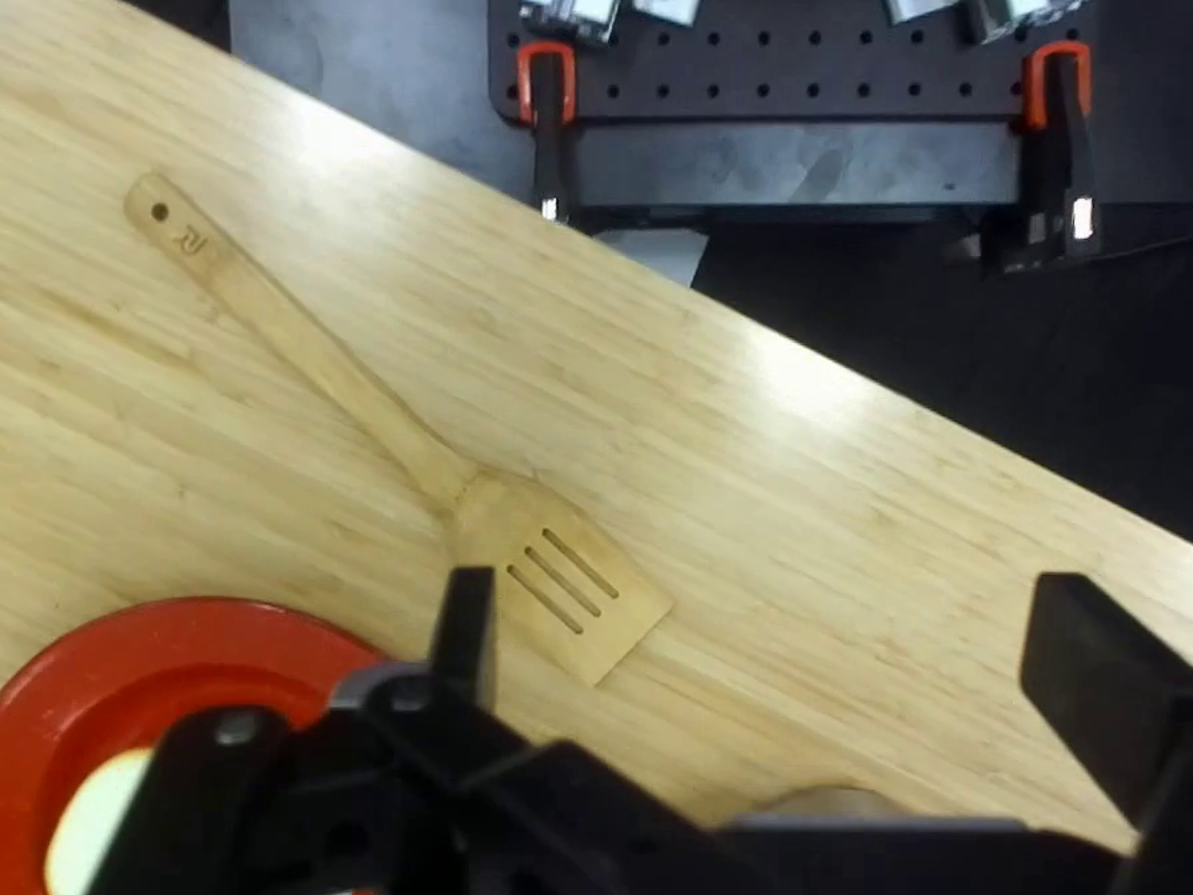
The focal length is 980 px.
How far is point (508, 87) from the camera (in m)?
0.514
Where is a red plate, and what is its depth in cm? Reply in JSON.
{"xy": [175, 658], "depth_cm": 44.3}
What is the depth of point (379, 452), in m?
0.447
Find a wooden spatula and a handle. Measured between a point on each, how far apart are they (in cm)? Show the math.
Wooden spatula: at (583, 604), depth ≈ 44.4 cm
Handle: at (163, 211), depth ≈ 43.6 cm
Difference in the image plane ≈ 25.7 cm
Depth difference = 44.4 - 43.6 = 0.8 cm
Distance = sqrt(difference in the image plane^2 + depth difference^2) = sqrt(25.7^2 + 0.8^2) = 25.7 cm
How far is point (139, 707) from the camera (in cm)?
45.8
